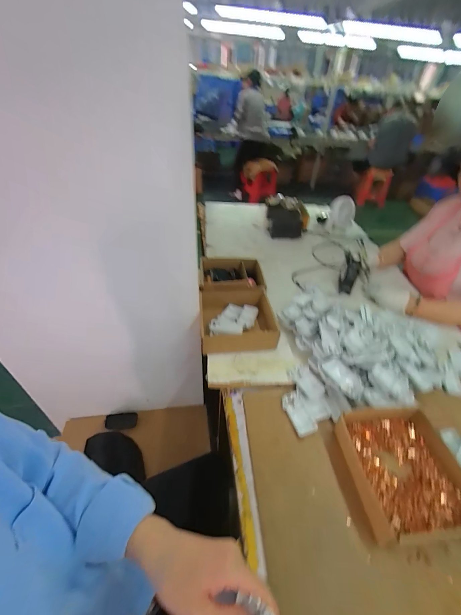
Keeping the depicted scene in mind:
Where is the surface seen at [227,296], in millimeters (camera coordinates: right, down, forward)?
(-6, -27, 806)

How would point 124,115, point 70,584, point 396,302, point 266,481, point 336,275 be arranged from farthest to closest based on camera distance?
point 336,275 → point 396,302 → point 266,481 → point 70,584 → point 124,115

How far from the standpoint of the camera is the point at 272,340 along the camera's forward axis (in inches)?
26.87

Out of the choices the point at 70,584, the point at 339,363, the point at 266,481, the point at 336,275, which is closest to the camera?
the point at 70,584

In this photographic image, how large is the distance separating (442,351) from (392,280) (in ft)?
1.24

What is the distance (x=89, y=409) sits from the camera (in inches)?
36.37

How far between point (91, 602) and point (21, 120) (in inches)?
21.24

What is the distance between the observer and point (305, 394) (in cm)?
61.5

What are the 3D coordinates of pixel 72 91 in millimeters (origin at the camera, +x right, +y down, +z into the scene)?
(-124, -168, 226)

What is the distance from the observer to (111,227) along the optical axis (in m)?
0.43

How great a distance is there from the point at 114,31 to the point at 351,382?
631 mm

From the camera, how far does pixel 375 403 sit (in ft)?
1.78

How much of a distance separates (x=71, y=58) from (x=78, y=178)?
172mm

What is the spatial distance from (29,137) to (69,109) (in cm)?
8.3

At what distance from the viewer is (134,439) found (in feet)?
2.88

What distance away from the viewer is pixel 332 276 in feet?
3.44

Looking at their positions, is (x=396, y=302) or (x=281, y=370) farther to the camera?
(x=396, y=302)

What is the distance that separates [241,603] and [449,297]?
946 mm

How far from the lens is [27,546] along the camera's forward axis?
0.820ft

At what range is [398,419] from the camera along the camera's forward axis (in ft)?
1.86

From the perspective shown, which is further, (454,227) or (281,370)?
(454,227)

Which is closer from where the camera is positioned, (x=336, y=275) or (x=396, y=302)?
(x=396, y=302)

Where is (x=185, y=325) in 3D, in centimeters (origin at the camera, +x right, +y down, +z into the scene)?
(-10.6, 4.7, 64.3)
